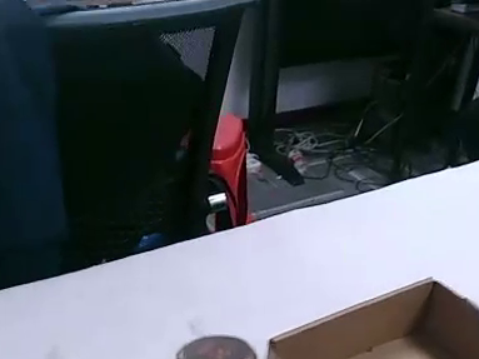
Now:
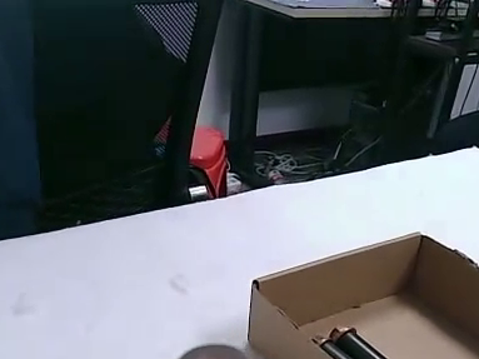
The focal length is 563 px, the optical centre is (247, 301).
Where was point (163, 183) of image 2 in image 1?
[182, 197]
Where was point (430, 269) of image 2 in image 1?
[441, 314]
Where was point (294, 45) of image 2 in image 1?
[314, 20]
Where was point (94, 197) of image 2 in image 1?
[115, 212]
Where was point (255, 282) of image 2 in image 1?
[271, 341]
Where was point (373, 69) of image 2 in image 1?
[396, 42]
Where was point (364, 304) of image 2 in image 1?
[376, 347]
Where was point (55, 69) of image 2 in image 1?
[75, 103]
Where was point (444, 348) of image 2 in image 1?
out of view
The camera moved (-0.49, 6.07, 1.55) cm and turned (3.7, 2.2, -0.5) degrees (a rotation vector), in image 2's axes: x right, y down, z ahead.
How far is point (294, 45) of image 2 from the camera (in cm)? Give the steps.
Same point in image 1: (314, 20)
Lens distortion: small
Corrected for the turn = (314, 20) rotated by (-3.7, -2.2, 0.5) degrees = (293, 65)
Parallax in y = 65 - 45 = 20 px
Pixels from centre = 65 - 301 = -236 px
Depth = (focal length * move down - pixels from centre * move ahead) / parallax = (563 * 6.07 - (-236) * 1.55) / 20 = (3417.41 - (-365.8)) / 20 = 3783.21 / 20 = 189.2 cm
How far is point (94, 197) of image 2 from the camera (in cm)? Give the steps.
Same point in image 1: (115, 212)
Lens distortion: small
Corrected for the turn = (115, 212) rotated by (-3.7, -2.2, 0.5) degrees = (94, 247)
Parallax in y = 247 - 197 = 50 px
Pixels from centre = 247 - 301 = -54 px
Depth = (focal length * move down - pixels from centre * move ahead) / parallax = (563 * 6.07 - (-54) * 1.55) / 50 = (3417.41 - (-83.7)) / 50 = 3501.11 / 50 = 70.0 cm
